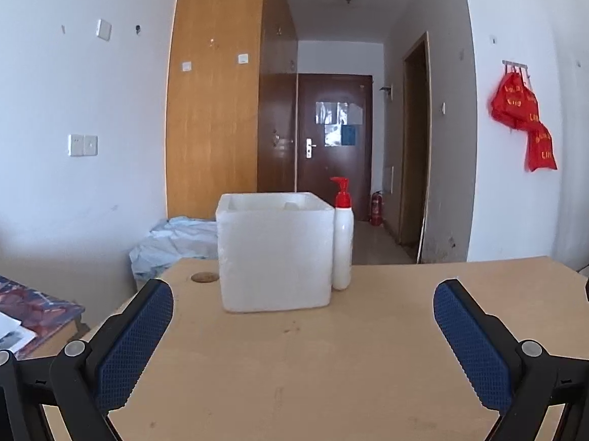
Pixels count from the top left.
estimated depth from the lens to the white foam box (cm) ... 43.5
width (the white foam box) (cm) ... 16.9
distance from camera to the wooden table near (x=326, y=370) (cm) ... 31.3
